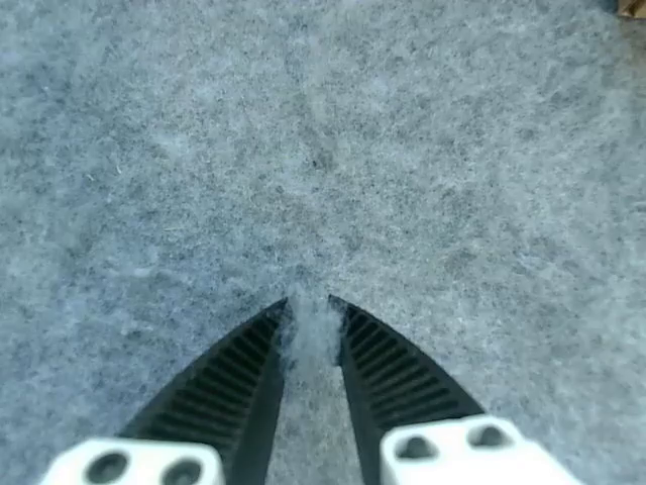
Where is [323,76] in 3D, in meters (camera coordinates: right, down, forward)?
(0.000, -0.053, 0.147)

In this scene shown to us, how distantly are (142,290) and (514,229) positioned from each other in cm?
11.4

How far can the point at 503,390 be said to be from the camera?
0.432 ft

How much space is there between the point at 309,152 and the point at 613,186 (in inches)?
3.63

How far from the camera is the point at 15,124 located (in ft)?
0.493

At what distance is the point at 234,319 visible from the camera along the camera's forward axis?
0.454ft

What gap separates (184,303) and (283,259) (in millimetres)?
33

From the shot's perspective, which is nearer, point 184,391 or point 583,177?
point 184,391

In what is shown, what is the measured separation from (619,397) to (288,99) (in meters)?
0.132

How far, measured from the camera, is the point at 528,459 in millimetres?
71

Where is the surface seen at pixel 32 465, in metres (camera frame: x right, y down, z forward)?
(-0.087, 0.067, 0.136)

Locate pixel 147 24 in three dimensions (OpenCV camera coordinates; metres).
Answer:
(-0.058, -0.072, 0.152)

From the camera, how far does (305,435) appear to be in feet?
0.437

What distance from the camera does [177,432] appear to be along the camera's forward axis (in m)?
0.084

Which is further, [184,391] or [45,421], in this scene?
[45,421]

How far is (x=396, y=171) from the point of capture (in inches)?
5.57

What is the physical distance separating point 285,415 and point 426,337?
0.156ft

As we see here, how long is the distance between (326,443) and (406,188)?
79 millimetres

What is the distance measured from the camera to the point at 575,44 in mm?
143

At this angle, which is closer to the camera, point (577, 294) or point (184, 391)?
point (184, 391)

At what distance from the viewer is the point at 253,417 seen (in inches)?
3.64
